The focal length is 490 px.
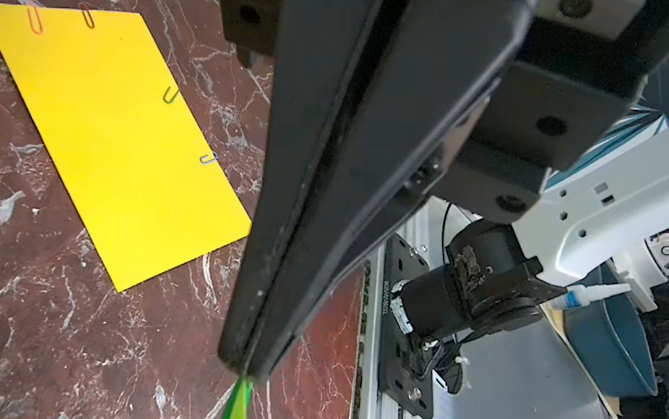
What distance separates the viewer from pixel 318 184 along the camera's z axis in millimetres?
98

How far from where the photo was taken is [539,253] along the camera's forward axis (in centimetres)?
43.6

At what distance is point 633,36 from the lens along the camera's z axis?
0.381 ft

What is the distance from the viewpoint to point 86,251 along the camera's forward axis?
28.4 cm

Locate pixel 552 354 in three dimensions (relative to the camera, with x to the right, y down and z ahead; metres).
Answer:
(0.324, 0.214, 0.825)

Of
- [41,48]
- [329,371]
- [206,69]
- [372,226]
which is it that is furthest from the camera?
[206,69]

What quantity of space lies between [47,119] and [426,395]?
40.7cm

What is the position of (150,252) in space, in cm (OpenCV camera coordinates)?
(-12.9, 2.8, 32.2)

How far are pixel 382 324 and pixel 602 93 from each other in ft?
1.319

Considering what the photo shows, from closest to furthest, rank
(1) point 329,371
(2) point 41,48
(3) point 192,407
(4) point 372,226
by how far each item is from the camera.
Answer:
(4) point 372,226 → (3) point 192,407 → (2) point 41,48 → (1) point 329,371

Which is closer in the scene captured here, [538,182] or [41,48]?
[538,182]

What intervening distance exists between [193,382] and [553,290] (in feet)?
0.994

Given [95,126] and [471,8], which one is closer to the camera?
[471,8]

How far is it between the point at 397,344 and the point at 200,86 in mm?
303

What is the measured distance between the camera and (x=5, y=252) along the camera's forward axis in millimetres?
242

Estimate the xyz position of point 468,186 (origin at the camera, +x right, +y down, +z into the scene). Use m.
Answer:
(0.036, -0.005, 0.151)

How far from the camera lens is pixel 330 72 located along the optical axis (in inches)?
3.92

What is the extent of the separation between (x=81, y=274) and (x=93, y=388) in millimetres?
66

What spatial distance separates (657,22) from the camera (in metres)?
0.113

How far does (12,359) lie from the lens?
22.0cm

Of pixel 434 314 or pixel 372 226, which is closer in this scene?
pixel 372 226

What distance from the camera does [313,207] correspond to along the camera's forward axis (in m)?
0.097

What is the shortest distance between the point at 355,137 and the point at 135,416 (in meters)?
0.238
